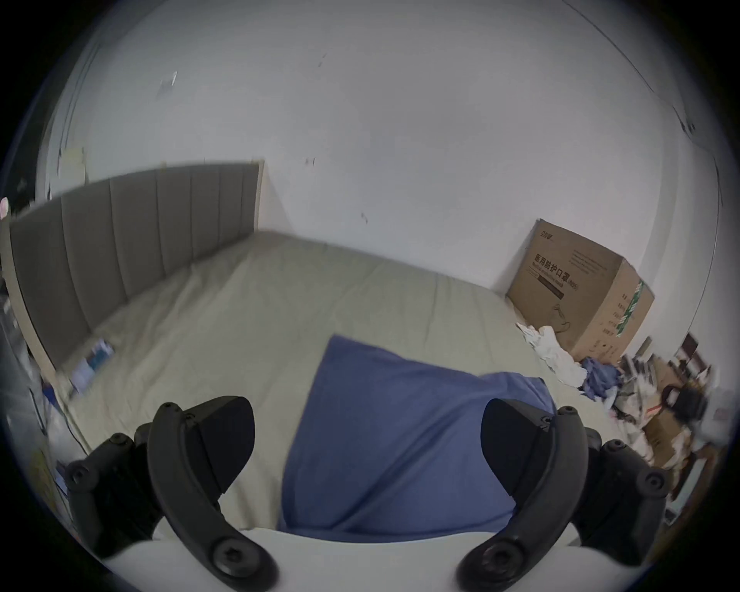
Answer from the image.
The real-world distance between the spot at x=311, y=155 and the spot at x=312, y=402 is approximately 1068 mm.
The range from the camera to the spot at x=414, y=438 is 327 mm.
The depth of the spot at x=389, y=179 is 954 mm.
Relative to the camera, the spot at x=490, y=334 sits at a depth of 705 mm.
Comparing the spot at x=510, y=325 with the spot at x=312, y=402, the object at greater depth is the spot at x=510, y=325.
The depth of the spot at x=397, y=279 is 916 mm.
